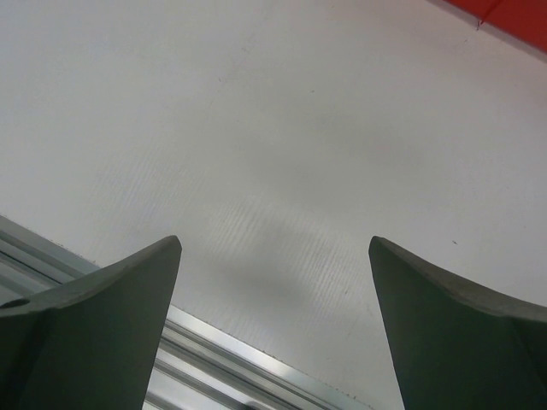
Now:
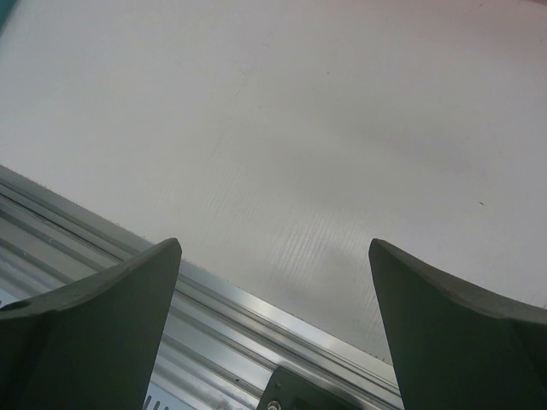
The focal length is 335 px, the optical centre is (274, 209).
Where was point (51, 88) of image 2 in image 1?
out of view
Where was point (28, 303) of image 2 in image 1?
on the gripper
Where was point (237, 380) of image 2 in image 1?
out of view
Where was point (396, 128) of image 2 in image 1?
[378, 161]
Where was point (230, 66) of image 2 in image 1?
[204, 72]
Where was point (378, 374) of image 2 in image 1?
out of view
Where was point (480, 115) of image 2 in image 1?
[458, 156]
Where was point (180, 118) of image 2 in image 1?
[143, 126]
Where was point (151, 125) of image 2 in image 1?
[107, 131]
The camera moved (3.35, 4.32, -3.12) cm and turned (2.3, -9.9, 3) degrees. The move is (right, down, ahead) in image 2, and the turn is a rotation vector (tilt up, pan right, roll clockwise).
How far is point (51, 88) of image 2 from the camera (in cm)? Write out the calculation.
Match in image 1: out of view, so can't triangulate
Depth ≈ 43.3 cm
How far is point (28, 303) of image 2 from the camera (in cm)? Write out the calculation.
Match in image 1: it moves with the camera, so can't triangulate
Depth ≈ 7.7 cm
